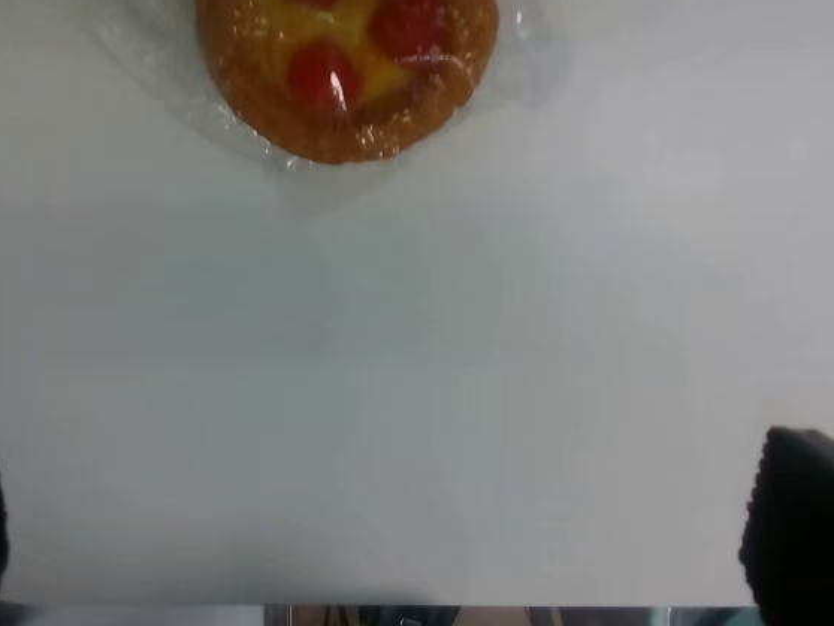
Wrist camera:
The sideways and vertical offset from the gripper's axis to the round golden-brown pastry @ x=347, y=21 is one millimetre to the left and forty-five millimetres up.
